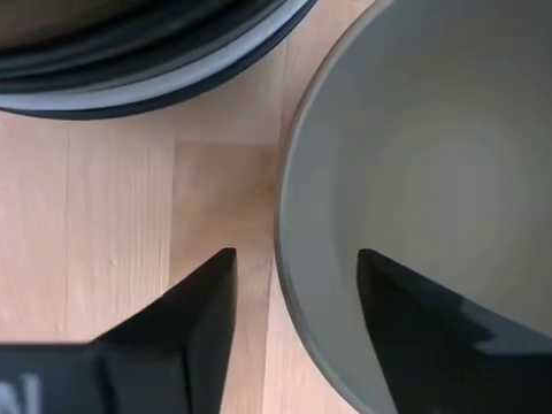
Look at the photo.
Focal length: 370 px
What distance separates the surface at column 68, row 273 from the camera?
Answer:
16.6 centimeters
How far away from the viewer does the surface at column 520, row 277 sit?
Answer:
16.6 centimeters
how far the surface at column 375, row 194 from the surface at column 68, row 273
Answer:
14.3 centimeters
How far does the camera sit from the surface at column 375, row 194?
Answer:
16.6 centimeters
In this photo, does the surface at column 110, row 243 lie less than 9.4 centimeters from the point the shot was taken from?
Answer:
no
